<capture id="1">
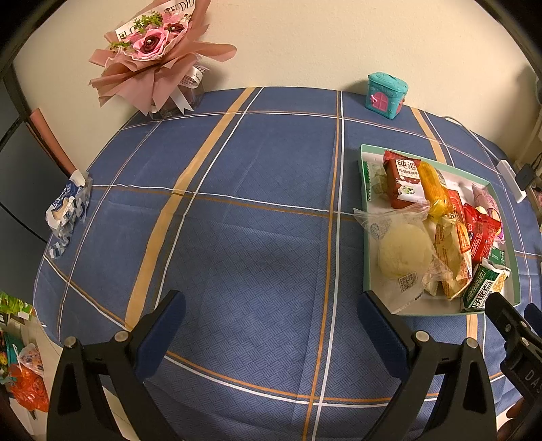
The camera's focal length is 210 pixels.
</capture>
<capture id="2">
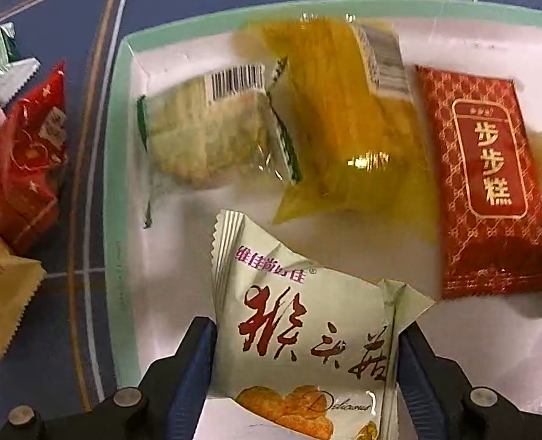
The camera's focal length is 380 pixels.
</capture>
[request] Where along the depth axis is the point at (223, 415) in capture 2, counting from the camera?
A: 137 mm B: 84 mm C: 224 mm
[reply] A
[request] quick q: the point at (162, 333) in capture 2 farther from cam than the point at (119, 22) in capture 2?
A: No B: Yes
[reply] A
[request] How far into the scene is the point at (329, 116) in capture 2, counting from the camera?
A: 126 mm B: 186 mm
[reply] A
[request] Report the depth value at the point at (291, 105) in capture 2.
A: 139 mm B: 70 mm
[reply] A
